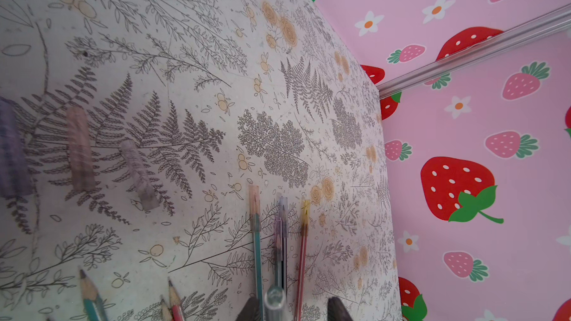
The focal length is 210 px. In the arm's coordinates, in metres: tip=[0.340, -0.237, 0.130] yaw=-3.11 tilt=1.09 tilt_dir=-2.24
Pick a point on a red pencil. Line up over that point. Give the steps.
Red pencil: at (174, 298)
Going straight down, the gripper lands at: (183, 281)
Offset right in the picture ≈ -0.005 m
Offset up in the picture ≈ -0.010 m
Picture right, in the arm's axes = (cos(yaw), sin(yaw)) = (cos(-3.11), sin(-3.11)) = (-1.000, -0.032)
Picture up, in the arm's axes = (-sin(yaw), cos(yaw)) = (0.032, -1.000)
Move = offset right * picture right + offset up * picture up = -0.005 * (-1.000, -0.032) + (-0.010) * (0.032, -1.000) = (0.005, 0.010) m
New position = tip + move = (0.340, -0.237) + (0.005, 0.010) = (0.345, -0.227) m
Length of the move = sqrt(0.005^2 + 0.010^2) = 0.011 m
Already lined up (within 0.02 m)? 0.011 < 0.02, so yes
